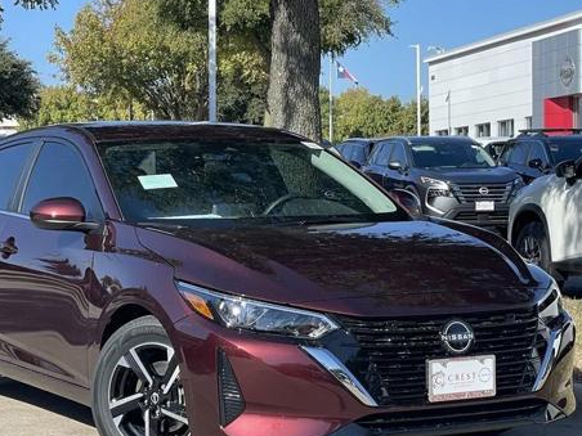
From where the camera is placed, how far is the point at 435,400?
5.06 meters

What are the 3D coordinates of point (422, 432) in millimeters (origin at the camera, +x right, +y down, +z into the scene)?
(564, 919, 5066)

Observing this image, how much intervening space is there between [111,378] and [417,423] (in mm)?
1465

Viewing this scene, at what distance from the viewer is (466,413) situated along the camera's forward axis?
519cm

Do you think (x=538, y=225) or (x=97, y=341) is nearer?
(x=97, y=341)

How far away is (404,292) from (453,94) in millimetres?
62925

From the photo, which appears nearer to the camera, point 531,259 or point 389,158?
point 531,259

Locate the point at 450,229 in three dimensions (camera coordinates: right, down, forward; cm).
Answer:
(83, 6, 622)

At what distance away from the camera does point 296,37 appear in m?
12.1

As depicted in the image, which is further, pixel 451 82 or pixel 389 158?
pixel 451 82

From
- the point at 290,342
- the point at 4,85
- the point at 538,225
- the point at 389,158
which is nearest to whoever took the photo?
the point at 290,342

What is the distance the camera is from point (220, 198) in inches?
241

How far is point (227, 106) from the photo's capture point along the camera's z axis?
221 ft

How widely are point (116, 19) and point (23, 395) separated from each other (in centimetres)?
4468

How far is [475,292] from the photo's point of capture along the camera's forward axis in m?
5.27

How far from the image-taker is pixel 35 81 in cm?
5937

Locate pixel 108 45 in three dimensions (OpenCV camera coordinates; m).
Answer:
(-7.77, -7.36, 50.48)

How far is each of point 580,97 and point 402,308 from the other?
1925 inches

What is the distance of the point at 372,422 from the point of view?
16.4ft

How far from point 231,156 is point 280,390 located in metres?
1.92

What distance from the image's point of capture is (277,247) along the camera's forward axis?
543 cm

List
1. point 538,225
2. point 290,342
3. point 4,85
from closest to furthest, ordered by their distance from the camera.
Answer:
point 290,342, point 538,225, point 4,85

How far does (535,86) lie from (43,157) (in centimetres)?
5111
